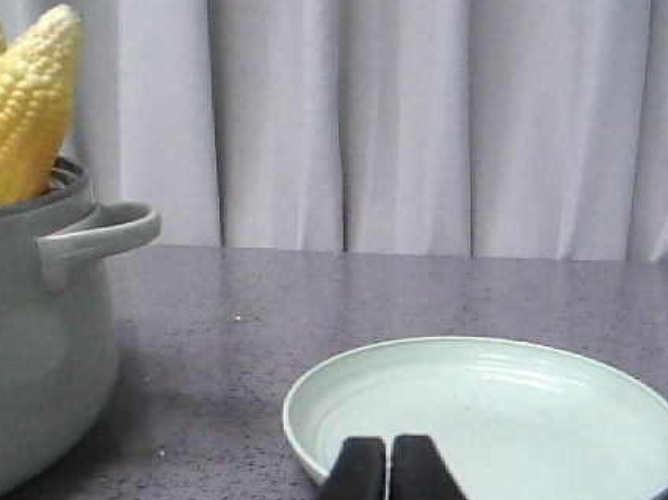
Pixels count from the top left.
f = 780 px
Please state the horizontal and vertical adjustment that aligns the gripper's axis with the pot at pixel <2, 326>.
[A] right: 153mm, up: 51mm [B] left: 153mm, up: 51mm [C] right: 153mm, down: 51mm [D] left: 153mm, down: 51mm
D
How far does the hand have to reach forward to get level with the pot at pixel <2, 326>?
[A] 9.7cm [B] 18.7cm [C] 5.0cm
B
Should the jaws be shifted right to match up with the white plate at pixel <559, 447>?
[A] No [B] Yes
B
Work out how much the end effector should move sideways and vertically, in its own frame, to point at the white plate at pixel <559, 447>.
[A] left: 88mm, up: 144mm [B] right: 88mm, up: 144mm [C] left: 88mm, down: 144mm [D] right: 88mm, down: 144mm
D
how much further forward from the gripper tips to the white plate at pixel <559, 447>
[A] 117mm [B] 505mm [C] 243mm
C
